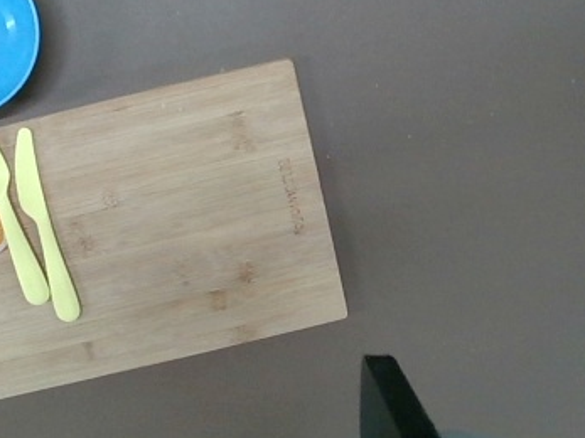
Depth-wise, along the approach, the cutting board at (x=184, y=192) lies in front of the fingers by 39.9 centimetres.
